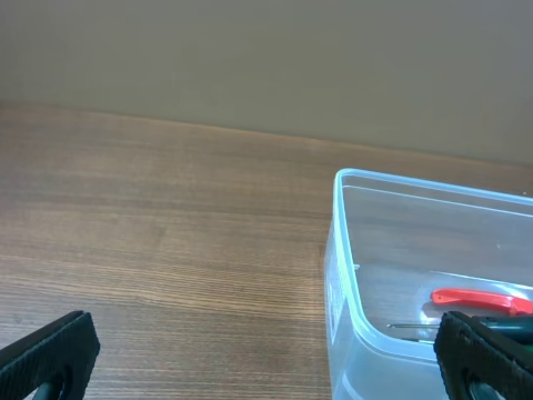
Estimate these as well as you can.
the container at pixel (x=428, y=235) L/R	right
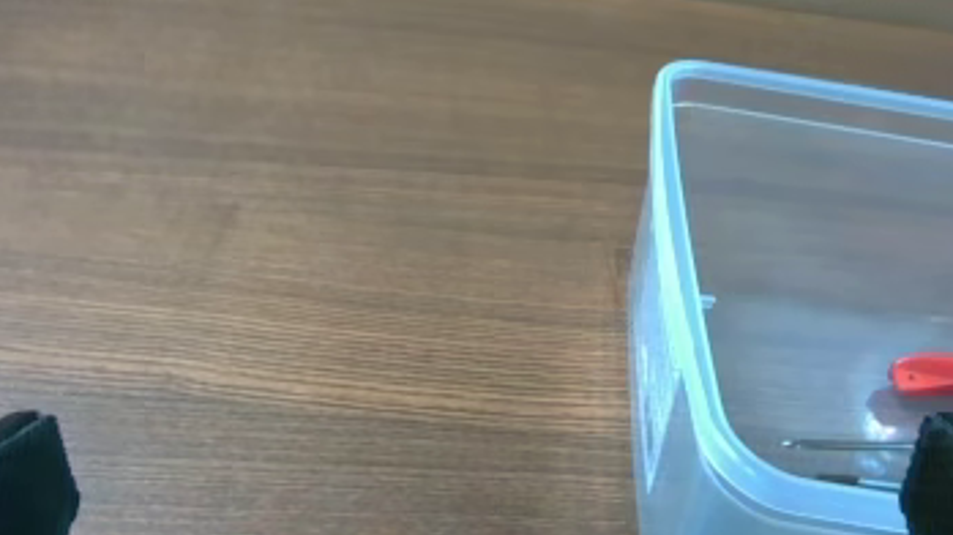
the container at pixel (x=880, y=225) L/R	right
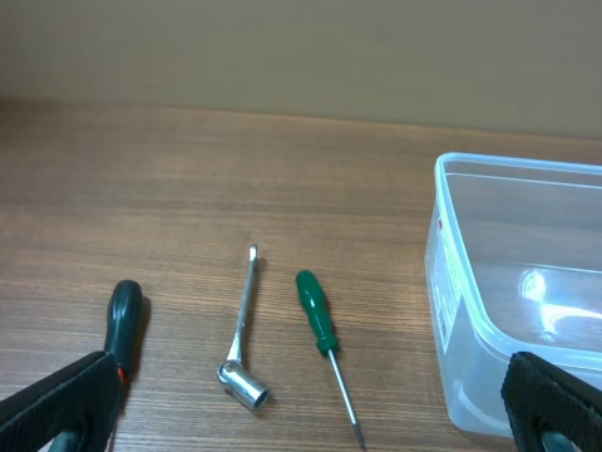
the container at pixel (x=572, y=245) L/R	right
